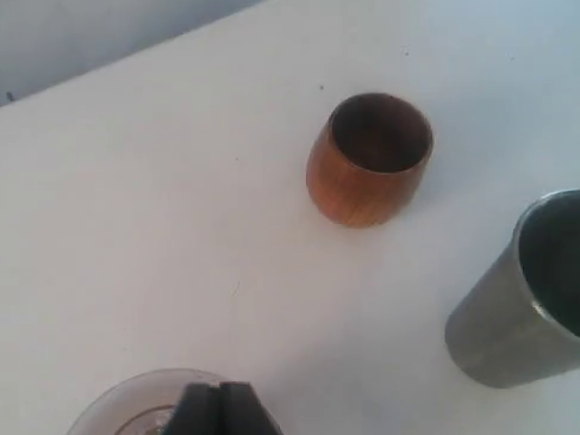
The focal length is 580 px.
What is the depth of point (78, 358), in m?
0.387
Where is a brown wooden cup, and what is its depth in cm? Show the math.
Location: (372, 149)
Endpoints: (338, 221), (398, 99)
Size in the image = √((398 - 338)² + (221 - 99)²) = 136 px
Actual size ≈ 8.9 cm
Distance = focal length · actual size / size in the image = 580 · 8.9 / 136 = 38.0 cm
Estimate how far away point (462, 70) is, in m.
0.505
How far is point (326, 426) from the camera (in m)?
0.368
